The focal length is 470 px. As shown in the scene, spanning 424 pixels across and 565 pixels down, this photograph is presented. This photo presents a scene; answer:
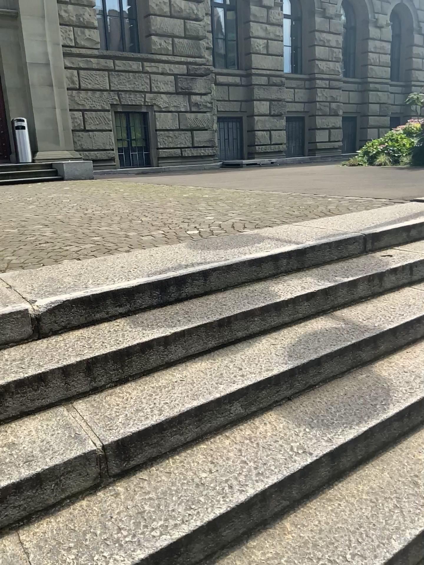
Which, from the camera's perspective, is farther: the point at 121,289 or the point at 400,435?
the point at 121,289

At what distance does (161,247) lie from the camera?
2.98m

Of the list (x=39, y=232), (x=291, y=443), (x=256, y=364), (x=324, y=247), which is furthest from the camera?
(x=39, y=232)

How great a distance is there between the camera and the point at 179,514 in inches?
55.4

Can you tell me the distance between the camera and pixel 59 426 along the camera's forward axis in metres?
1.61

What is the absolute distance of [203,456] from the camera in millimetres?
1652

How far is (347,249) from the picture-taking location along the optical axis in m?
3.01

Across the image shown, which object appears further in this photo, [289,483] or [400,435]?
[400,435]

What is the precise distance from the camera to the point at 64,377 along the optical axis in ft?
5.64

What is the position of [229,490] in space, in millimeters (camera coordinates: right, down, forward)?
(59, 680, 1494)

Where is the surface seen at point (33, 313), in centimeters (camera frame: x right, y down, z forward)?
(-74, 15, 194)

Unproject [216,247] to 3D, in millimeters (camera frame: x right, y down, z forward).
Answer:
(33, -178, 2879)

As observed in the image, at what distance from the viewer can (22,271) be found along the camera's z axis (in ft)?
8.38

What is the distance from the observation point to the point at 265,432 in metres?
1.77

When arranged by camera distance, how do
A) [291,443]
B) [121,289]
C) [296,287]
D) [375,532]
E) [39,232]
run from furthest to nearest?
[39,232] > [296,287] > [121,289] > [291,443] > [375,532]

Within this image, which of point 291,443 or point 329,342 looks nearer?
point 291,443

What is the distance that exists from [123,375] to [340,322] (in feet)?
3.75

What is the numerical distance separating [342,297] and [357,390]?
653 millimetres

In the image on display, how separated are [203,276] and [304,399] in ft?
2.66

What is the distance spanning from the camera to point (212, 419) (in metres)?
1.72

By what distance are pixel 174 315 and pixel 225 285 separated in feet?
1.36

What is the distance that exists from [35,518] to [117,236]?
230 centimetres

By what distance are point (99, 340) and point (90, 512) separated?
2.27 ft
